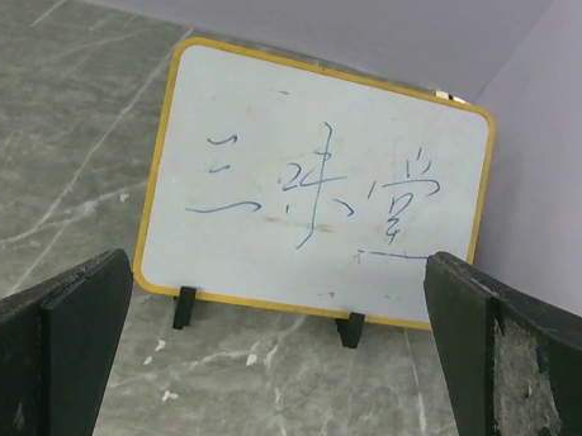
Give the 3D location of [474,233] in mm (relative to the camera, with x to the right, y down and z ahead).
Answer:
(172, 15, 466)

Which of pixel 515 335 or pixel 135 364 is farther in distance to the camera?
pixel 135 364

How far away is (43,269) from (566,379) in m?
0.435

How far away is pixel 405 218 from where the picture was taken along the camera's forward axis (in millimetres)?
450

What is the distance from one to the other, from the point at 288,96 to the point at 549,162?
0.269 m

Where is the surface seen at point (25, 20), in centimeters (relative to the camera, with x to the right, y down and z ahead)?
(-30.0, -22.3, 55.4)

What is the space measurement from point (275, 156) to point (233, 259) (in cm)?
9.3

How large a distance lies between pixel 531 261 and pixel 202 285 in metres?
0.316

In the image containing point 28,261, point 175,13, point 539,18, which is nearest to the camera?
point 28,261

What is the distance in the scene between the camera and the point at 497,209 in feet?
1.839

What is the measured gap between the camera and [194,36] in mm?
603

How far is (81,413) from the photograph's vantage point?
4.54 inches

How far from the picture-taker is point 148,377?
0.408 metres

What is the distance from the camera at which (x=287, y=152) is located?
0.424m

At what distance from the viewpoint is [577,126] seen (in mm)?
454

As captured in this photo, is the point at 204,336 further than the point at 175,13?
No

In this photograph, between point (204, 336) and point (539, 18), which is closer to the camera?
point (204, 336)

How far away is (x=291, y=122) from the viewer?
1.386 feet

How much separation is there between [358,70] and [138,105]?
288 mm

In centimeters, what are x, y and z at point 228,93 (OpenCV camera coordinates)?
(-5.1, -10.4, 41.0)

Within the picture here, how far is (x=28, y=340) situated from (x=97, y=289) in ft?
0.105

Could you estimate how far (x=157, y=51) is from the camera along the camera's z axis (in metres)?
0.576

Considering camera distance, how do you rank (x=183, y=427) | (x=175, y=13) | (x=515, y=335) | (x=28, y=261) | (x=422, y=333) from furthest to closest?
1. (x=175, y=13)
2. (x=422, y=333)
3. (x=28, y=261)
4. (x=183, y=427)
5. (x=515, y=335)
